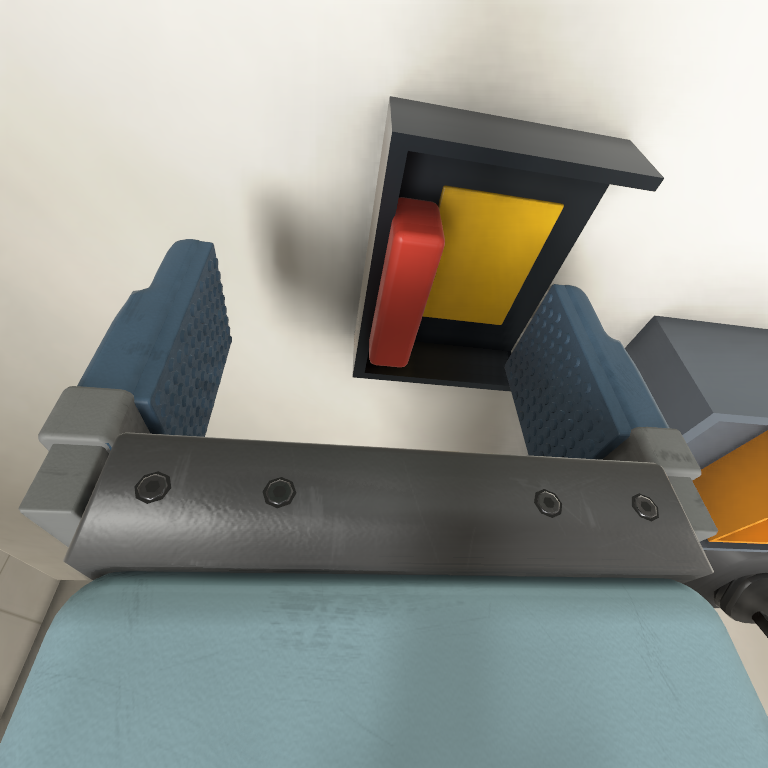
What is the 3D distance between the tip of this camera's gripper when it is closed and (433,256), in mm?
23

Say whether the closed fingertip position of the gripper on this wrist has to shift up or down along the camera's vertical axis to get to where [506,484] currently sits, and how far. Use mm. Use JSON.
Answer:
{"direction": "down", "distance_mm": 39}

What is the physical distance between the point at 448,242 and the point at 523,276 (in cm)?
3.7

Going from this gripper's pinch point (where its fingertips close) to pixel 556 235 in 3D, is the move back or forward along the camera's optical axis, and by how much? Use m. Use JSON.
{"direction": "forward", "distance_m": 0.030}

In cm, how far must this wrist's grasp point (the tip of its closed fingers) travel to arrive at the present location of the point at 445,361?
7.7

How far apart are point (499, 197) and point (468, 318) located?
0.188 feet

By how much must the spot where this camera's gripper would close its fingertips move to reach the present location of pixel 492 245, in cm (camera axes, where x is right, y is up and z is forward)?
(4.3, 3.2, 3.1)

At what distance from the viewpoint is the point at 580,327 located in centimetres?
11.0

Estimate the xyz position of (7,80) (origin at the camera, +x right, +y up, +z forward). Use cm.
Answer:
(-11.0, 8.8, 12.0)

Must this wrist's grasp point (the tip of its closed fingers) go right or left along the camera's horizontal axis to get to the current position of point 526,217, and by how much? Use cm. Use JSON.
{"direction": "right", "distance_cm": 5.3}

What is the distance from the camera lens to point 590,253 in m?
0.170

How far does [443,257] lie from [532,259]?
0.118 ft

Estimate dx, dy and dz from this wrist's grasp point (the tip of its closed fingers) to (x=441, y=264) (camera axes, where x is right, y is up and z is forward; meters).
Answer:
(0.024, 0.026, 0.037)

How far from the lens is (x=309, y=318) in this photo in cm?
19.5

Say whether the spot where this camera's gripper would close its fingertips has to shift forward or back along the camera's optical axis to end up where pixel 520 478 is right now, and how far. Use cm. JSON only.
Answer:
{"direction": "back", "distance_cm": 5.9}

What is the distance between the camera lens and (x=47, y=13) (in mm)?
109

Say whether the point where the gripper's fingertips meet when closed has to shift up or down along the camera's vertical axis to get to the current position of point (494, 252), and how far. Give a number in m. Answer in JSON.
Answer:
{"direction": "up", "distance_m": 0.030}

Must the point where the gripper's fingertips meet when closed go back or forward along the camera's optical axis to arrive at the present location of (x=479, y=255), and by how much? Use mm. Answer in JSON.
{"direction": "forward", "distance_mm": 34}

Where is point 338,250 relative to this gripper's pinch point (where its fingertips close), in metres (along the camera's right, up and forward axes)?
(-0.018, 0.032, 0.037)

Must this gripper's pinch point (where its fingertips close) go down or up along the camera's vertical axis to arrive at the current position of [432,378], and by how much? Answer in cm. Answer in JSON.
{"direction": "down", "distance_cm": 1.9}
